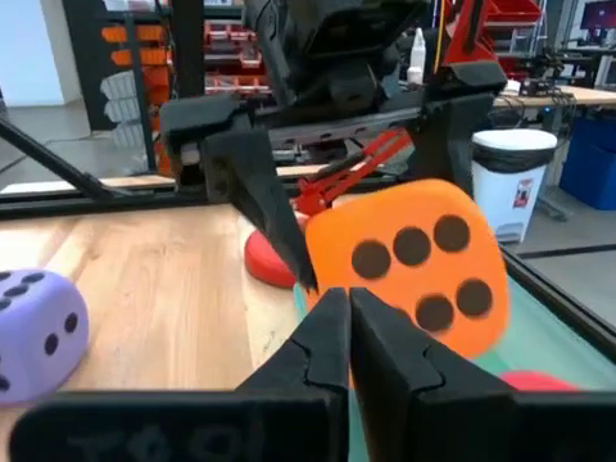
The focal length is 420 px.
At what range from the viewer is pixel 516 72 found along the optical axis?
3.083 m

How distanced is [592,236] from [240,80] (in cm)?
213.6

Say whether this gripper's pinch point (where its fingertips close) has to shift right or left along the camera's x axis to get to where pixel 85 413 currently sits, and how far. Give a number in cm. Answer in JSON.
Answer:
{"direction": "left", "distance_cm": 2.9}

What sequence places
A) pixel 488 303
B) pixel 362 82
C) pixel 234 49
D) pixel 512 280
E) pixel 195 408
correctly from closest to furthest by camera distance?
pixel 195 408, pixel 488 303, pixel 362 82, pixel 512 280, pixel 234 49

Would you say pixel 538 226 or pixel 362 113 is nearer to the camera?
pixel 362 113

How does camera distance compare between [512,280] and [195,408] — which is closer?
[195,408]

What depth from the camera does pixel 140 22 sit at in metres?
2.289

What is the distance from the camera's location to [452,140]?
224mm

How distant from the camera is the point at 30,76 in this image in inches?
179.55

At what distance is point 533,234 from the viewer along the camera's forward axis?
2.402m

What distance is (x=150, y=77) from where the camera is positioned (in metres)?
2.412

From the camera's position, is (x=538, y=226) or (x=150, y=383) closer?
(x=150, y=383)

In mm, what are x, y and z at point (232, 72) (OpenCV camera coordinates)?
(-390, -821, 2150)

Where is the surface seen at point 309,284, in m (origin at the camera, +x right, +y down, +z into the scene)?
(0.001, 0.025, 0.193)

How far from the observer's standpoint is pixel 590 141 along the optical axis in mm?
2748

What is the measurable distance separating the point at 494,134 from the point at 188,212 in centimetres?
200.9

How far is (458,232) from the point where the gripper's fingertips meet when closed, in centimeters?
9.5

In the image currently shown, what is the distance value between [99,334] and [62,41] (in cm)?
534.9

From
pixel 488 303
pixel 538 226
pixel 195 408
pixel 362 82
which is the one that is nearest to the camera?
pixel 195 408

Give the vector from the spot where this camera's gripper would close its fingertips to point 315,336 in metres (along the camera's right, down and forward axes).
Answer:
(-0.009, 0.000, -0.034)

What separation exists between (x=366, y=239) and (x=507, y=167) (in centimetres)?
213.4

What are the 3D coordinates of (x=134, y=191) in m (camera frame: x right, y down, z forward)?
(-0.284, -0.064, 0.674)

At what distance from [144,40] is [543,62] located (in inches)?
105.71

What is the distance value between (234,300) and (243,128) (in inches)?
10.87

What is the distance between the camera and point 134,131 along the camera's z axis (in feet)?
8.585

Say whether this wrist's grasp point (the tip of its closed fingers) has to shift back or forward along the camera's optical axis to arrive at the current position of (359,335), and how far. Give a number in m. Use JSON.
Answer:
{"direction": "back", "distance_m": 0.024}

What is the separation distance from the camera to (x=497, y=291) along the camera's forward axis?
0.183 m
